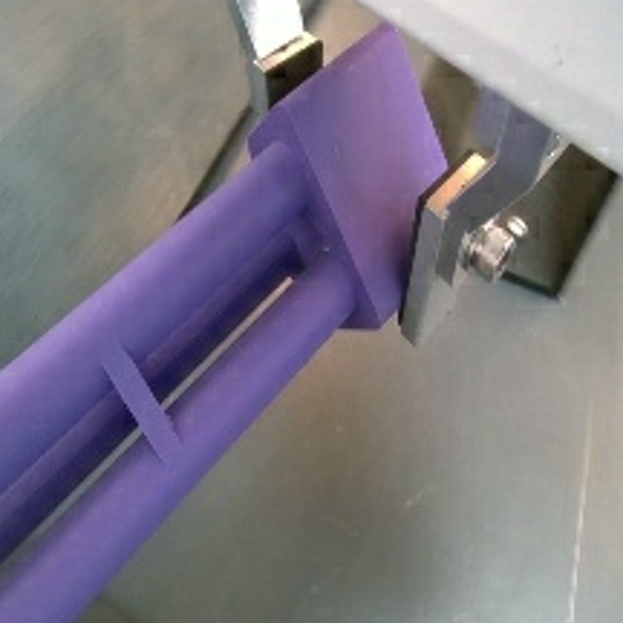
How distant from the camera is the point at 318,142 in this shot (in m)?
0.124

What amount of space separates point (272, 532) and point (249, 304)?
0.340 ft

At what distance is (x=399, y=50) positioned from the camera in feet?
0.449

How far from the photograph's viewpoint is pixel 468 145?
1.011ft

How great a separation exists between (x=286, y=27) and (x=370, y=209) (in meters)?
0.053

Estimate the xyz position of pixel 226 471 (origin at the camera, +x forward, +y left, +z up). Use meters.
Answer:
(0.223, 0.042, -0.060)

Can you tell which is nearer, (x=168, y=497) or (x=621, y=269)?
(x=168, y=497)

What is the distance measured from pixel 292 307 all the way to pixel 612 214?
0.847ft

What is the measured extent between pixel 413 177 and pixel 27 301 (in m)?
0.197

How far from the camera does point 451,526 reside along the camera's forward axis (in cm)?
20.6

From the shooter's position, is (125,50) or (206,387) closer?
(206,387)

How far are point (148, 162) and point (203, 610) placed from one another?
0.192m

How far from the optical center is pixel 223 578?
20.1 centimetres

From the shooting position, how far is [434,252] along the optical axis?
0.376 ft

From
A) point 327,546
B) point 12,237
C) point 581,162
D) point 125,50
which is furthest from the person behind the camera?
point 125,50

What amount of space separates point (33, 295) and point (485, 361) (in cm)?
23.7

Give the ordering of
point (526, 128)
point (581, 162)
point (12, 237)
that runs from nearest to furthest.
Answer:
point (526, 128)
point (12, 237)
point (581, 162)

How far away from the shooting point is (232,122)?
319 millimetres

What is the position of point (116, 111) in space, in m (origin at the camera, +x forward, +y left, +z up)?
(0.270, 0.114, 0.088)

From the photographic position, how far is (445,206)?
108 mm

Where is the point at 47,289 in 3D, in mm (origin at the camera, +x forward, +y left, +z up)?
(235, 136, 8)

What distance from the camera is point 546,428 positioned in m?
0.224

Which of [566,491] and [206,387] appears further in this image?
[566,491]
